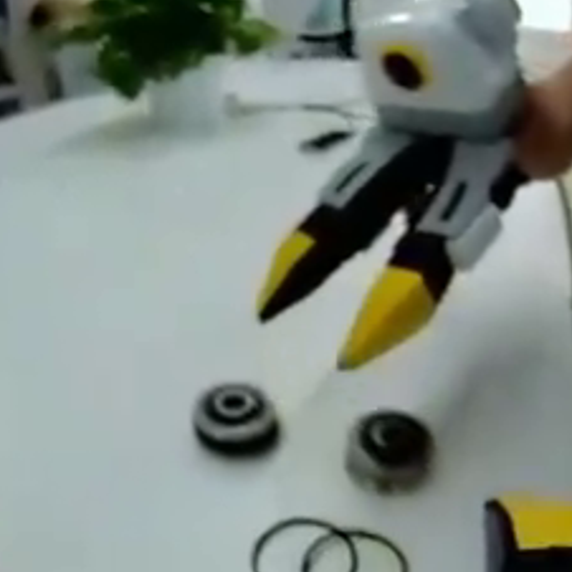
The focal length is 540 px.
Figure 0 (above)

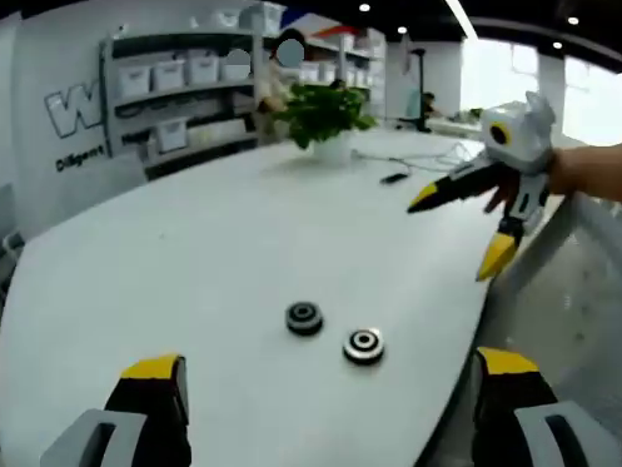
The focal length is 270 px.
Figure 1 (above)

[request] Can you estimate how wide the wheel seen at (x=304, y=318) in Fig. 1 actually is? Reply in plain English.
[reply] 4.3 cm, roughly.
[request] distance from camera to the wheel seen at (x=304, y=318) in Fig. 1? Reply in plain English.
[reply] Approximately 28.9 cm.
